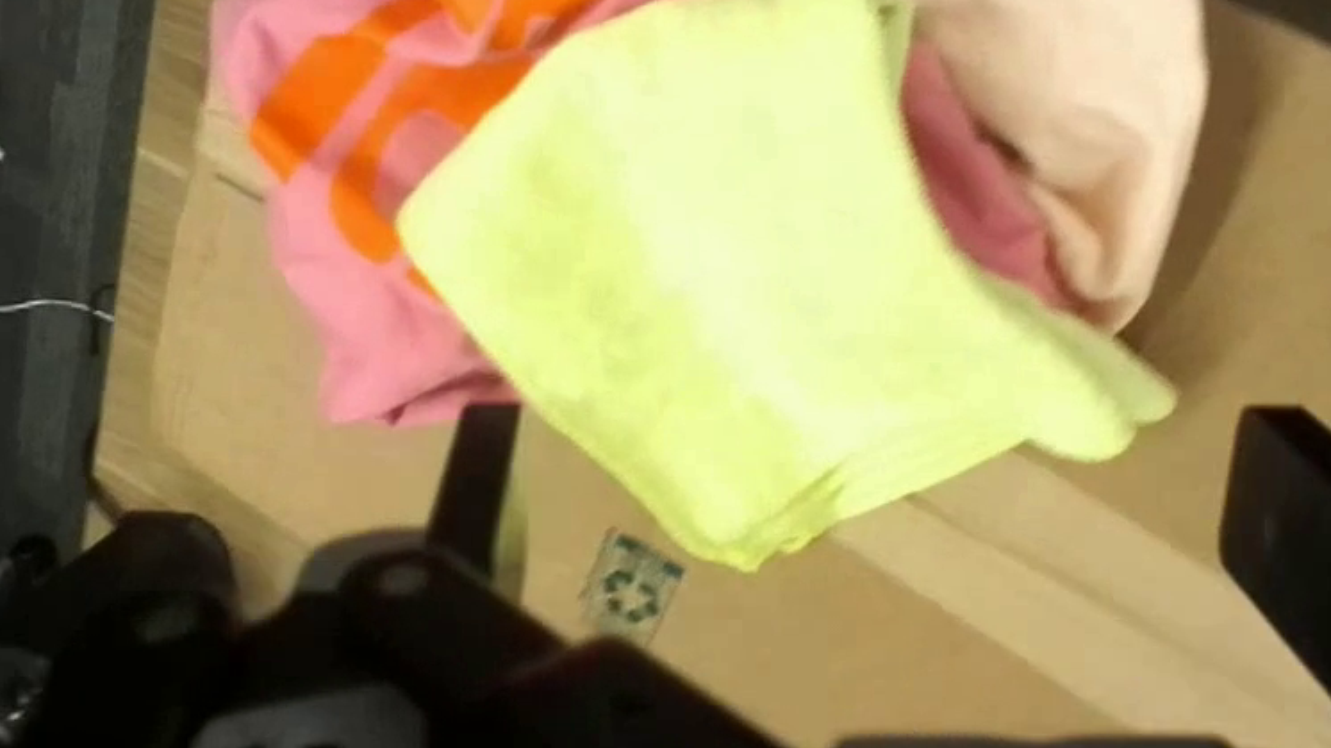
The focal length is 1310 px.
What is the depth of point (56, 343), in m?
2.18
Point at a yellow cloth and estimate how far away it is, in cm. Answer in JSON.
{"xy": [678, 247], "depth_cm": 35.5}
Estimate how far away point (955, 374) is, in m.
0.33
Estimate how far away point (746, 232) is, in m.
0.34
